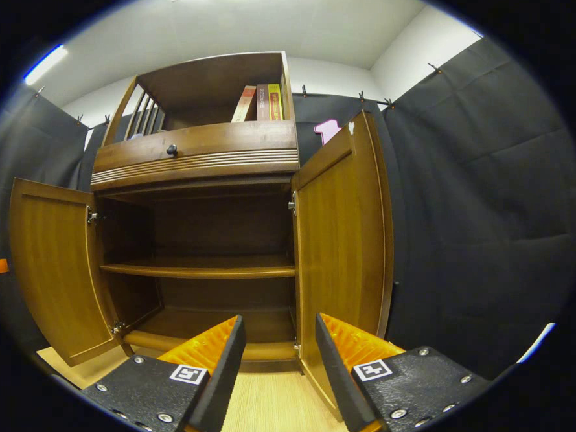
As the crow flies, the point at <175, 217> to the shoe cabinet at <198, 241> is 143 millimetres.
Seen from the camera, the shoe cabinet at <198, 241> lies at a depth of 736 millimetres.
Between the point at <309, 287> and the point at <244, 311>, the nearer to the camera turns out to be the point at <309, 287>.
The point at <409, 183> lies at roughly 1039 millimetres from the camera.
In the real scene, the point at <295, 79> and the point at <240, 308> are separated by 2306 millimetres, point to point.
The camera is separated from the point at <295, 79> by 1743 millimetres.
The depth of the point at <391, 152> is 1066 millimetres.
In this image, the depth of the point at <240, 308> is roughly 762 millimetres.
